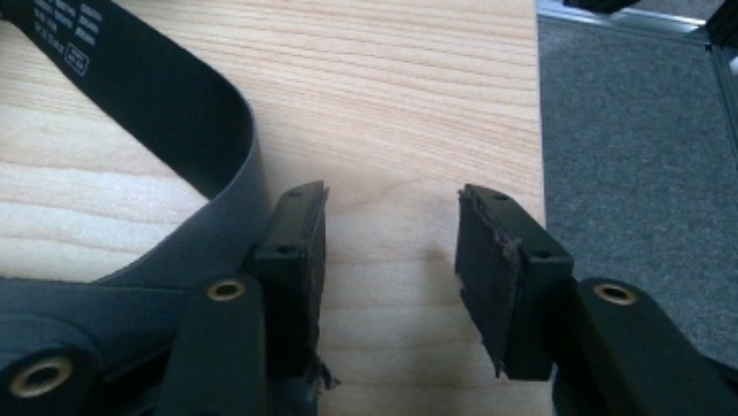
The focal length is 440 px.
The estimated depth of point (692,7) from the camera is 117 cm.
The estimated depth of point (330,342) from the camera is 10 cm.
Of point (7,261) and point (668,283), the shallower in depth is point (7,261).
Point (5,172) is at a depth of 12 cm.
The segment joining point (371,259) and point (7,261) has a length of 9 cm.
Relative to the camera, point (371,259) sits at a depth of 11 cm.
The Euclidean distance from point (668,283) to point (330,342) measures 87 cm.
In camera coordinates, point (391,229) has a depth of 12 cm.
